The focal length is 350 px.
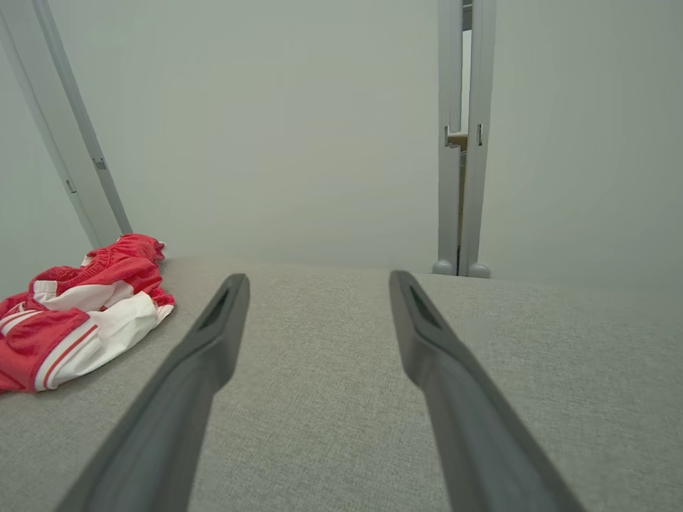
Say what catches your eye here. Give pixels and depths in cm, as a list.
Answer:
- garment [57, 323]: 32.2 cm

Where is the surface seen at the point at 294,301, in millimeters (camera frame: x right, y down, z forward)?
(-56, 54, 412)

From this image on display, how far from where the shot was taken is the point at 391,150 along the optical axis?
0.684 meters

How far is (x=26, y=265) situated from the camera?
86.0cm

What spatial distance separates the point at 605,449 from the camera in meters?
0.225

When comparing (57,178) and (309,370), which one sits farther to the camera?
(57,178)

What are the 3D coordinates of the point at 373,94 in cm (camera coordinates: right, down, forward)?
(5.8, -29.8, 64.9)

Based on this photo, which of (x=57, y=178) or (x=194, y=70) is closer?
(x=194, y=70)

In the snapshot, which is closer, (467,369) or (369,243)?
(467,369)

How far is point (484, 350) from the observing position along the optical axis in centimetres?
31.0

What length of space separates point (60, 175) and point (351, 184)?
85.5 centimetres

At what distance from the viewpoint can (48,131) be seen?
880 millimetres

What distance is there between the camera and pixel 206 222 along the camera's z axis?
3.146 ft

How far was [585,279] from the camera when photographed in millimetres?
662

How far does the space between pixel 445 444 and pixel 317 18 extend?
726 millimetres

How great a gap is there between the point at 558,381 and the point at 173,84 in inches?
36.06

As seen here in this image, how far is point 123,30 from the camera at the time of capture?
775mm

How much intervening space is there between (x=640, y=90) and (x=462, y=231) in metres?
0.332
